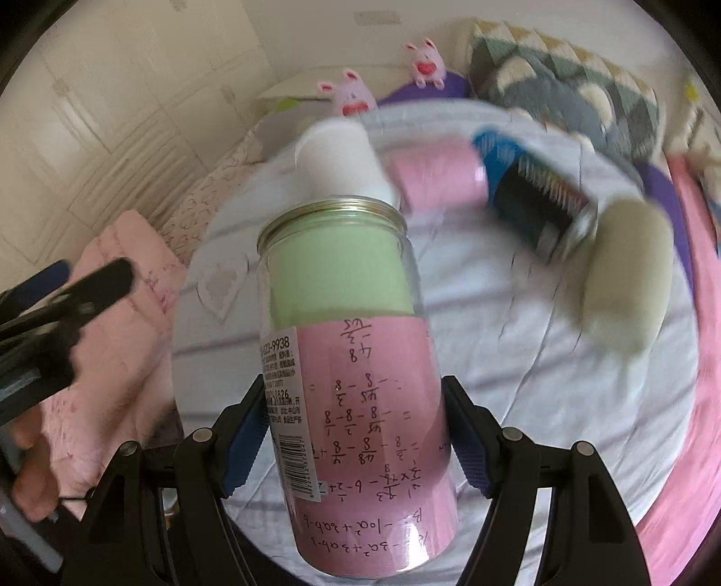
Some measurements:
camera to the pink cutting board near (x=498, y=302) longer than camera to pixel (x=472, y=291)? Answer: Not in this picture.
How much distance separates the camera from pixel (x=314, y=145) in centimetres? Answer: 20.1cm.
Can you tell how far pixel (x=228, y=122) is from the camera in centimetres? Answer: 138.5cm.
Distance of pixel (x=355, y=220) relative to the round quilted table near (x=517, y=360) in centimetres? Answer: 14.1cm.
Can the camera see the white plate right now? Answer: No.
